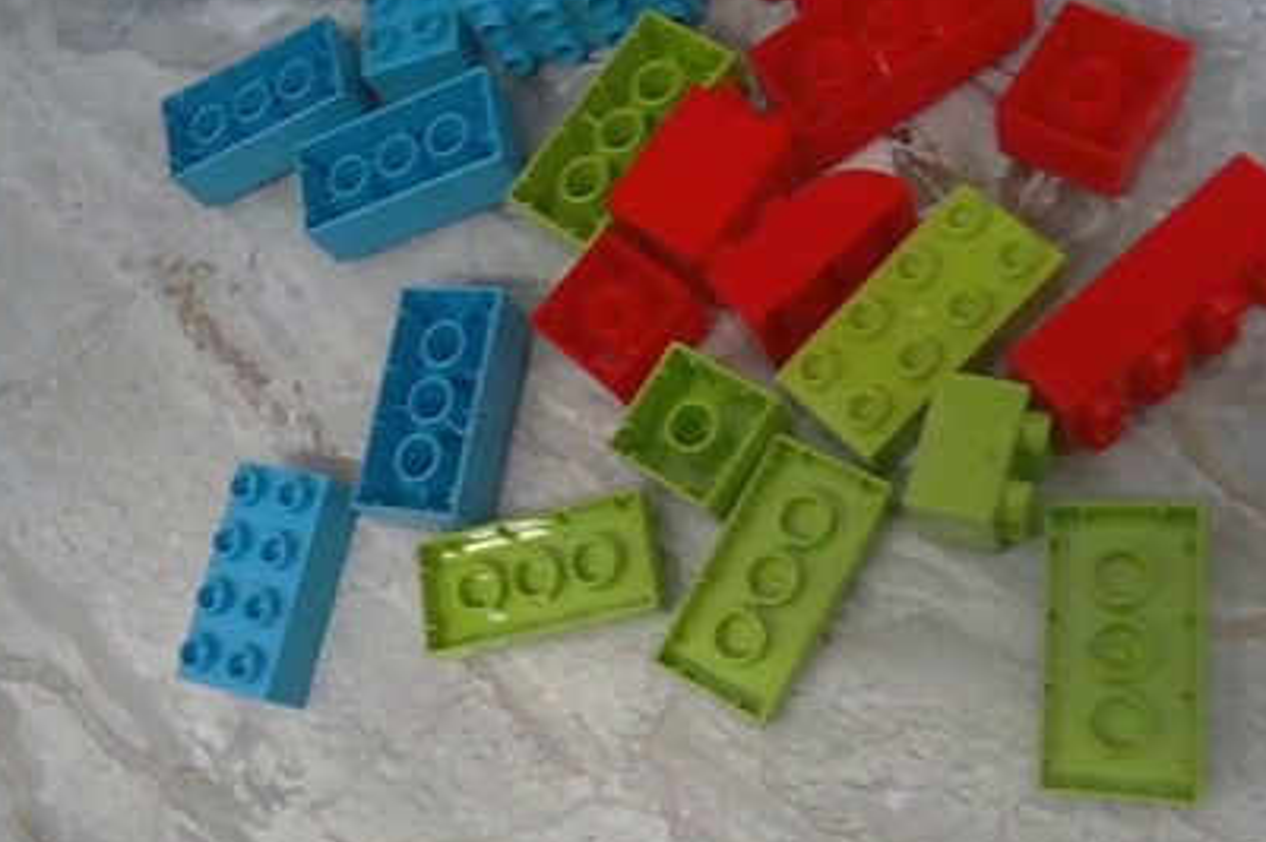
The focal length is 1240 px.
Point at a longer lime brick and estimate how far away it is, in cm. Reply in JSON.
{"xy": [932, 311], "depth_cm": 28.6}
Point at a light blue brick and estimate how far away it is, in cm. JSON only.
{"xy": [286, 527], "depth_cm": 34.0}
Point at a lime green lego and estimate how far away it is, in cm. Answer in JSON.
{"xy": [1121, 650], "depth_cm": 26.6}
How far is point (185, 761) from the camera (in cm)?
35.7
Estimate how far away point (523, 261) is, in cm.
35.4
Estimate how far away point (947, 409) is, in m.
0.27
